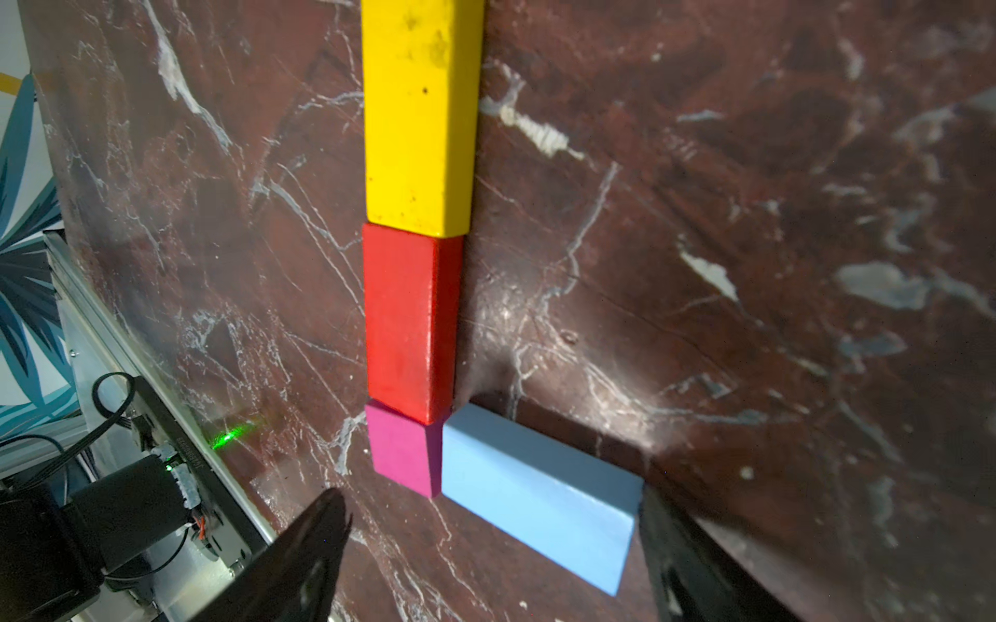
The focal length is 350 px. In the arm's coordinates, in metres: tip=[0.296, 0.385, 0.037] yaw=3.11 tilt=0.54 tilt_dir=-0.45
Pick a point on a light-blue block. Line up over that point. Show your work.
Light-blue block: pixel (538, 506)
Spot straight below the gripper: (510, 477)
Gap right in the image ≈ 0.009 m
Gap up in the image ≈ -0.006 m
Image right, in the arm's axes = (cos(yaw), sin(yaw)) = (cos(3.11), sin(3.11)) = (-1.000, 0.032)
Image up, in the arm's axes = (-sin(yaw), cos(yaw)) = (-0.032, -1.000)
Move = gap right × image right + gap up × image up = 0.009 × (-1.000, 0.032) + (-0.006) × (-0.032, -1.000) = (-0.009, 0.006) m
Target = tip + move = (0.296, 0.385) + (-0.009, 0.006) = (0.287, 0.391) m
Length of the move = √((-0.009)² + 0.006²) = 0.011 m
Lined up before the move (within 0.02 m)? 0.011 < 0.02, so yes
